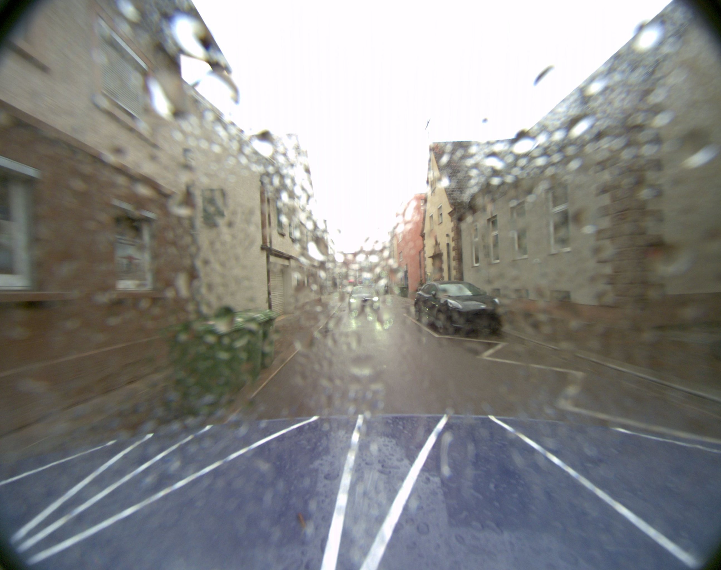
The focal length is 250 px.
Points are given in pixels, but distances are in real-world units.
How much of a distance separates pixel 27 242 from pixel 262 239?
7345 mm

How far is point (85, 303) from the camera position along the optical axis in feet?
11.6

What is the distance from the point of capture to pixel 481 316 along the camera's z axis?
6790mm

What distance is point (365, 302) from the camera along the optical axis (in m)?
15.4

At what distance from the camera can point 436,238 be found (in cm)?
2022

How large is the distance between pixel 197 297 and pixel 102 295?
1.69m

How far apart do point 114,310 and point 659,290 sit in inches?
446

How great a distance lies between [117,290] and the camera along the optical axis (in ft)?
13.6

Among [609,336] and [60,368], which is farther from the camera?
[609,336]

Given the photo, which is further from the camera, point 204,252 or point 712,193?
point 204,252

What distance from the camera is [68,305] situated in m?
3.31

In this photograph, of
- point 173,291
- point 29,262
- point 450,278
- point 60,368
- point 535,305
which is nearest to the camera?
point 29,262

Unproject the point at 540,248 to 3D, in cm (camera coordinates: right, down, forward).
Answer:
(655, -143, 932)

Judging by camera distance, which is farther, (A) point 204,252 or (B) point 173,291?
(A) point 204,252

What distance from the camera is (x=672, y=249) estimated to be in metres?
6.22

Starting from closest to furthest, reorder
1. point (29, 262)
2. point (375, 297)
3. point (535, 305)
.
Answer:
point (29, 262) < point (535, 305) < point (375, 297)

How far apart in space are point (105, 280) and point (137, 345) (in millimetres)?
1205

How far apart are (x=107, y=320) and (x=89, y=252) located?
1.02 m

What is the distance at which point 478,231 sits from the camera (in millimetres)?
13916

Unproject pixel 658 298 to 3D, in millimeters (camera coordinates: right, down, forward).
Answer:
(7308, 253, 6239)

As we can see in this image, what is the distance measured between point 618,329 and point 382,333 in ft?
20.6

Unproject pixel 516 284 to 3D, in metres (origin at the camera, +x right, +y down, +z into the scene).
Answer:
(6.57, -0.13, 10.77)

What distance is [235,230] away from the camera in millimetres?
10067
